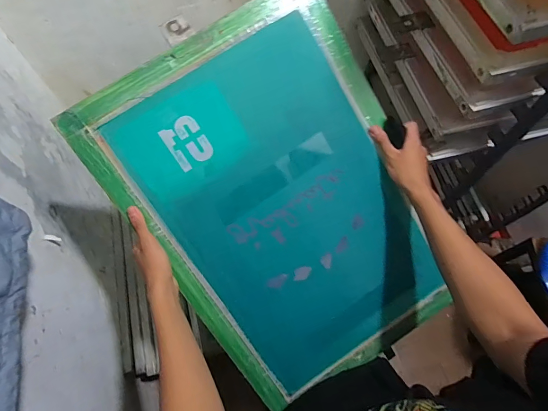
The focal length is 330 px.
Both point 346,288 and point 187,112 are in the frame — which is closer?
point 187,112

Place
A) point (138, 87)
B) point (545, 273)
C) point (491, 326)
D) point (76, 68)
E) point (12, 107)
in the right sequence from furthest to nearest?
point (545, 273) > point (76, 68) > point (12, 107) > point (138, 87) > point (491, 326)

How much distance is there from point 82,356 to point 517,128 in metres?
1.042

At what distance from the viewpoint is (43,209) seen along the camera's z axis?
2.470 ft

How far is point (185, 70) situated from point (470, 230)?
155.9 cm

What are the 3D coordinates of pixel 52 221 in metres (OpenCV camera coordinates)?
(-0.520, 0.036, 0.774)

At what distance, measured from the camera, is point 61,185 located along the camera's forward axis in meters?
0.878

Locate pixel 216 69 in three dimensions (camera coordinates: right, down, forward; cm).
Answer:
(-9.0, -21.3, 50.8)

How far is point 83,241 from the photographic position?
2.967ft

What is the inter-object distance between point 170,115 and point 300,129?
21.4cm

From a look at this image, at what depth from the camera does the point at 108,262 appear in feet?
3.408

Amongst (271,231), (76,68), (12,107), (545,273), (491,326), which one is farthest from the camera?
(545,273)

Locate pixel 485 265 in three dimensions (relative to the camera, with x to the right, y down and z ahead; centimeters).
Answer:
(29.4, 8.2, 47.0)

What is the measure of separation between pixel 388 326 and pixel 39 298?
2.282 ft

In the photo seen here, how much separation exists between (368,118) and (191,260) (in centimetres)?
39.5

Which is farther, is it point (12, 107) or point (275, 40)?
point (12, 107)

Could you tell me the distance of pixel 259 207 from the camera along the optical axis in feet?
1.875

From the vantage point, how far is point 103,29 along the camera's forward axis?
2.626 ft

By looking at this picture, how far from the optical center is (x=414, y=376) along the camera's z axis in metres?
1.420

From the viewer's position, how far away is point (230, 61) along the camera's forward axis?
51.0 cm

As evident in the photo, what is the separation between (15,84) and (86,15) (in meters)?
0.230

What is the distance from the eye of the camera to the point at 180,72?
50.8 centimetres

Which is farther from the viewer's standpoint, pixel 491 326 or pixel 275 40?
pixel 275 40
